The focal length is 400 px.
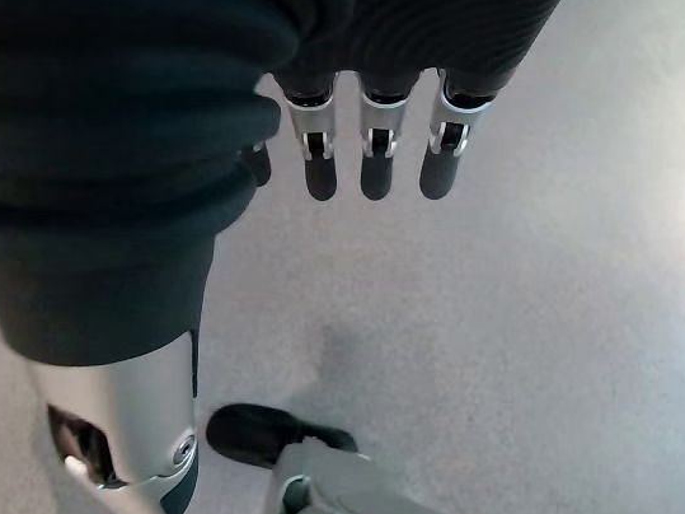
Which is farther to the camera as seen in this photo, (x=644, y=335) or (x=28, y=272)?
(x=644, y=335)

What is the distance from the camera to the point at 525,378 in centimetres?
57.1

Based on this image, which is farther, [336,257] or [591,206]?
[591,206]

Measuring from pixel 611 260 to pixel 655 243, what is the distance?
8.4cm

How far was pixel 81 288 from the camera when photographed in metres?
0.07

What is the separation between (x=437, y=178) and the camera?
0.18 metres

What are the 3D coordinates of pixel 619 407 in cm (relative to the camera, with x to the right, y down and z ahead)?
(39.3, 21.5, 56.8)

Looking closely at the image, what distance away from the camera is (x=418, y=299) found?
1.963 feet

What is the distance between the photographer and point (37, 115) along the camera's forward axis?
5.4 centimetres

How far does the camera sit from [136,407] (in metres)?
0.10

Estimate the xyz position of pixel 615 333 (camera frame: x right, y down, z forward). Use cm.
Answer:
(40.7, 11.6, 60.3)

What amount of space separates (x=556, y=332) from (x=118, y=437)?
0.62 meters

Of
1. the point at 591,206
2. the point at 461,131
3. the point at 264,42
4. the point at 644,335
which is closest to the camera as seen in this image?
the point at 264,42

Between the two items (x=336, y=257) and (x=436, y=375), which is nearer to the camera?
(x=436, y=375)

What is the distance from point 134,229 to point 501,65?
93mm

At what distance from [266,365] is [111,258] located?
50.9 centimetres

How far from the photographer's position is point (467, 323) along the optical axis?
1.938 feet

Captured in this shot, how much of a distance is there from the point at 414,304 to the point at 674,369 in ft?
1.28

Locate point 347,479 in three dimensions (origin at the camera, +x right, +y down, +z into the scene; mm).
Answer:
(4, 157, 276)

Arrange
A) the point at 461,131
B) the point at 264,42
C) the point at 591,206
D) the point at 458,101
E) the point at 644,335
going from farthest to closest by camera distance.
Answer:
the point at 591,206
the point at 644,335
the point at 461,131
the point at 458,101
the point at 264,42

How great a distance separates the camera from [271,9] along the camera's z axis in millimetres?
62

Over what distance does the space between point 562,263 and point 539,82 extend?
1.122 ft

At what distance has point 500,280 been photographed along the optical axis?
2.023 ft
